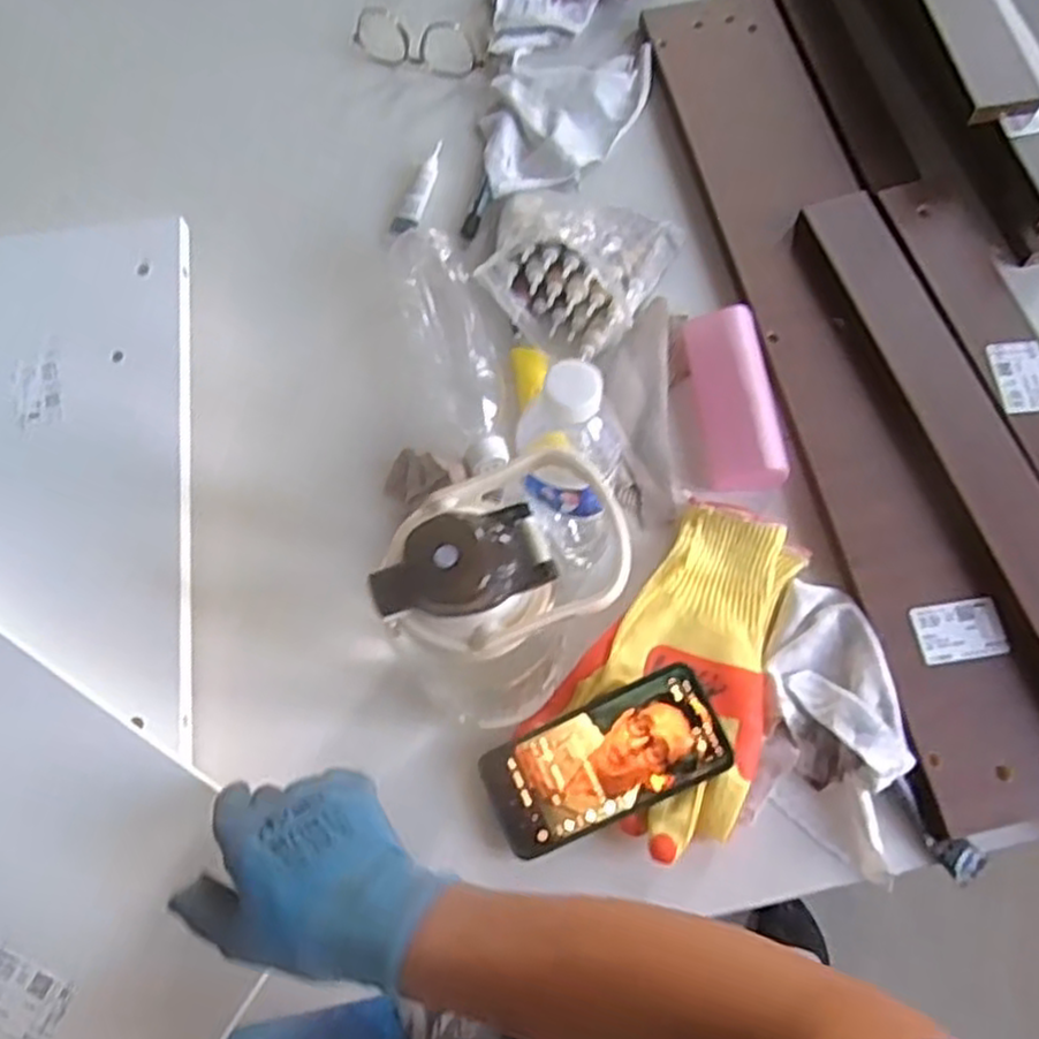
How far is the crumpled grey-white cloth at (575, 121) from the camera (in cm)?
80.4
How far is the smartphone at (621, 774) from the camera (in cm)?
56.0
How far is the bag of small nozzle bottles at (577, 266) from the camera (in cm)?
69.3
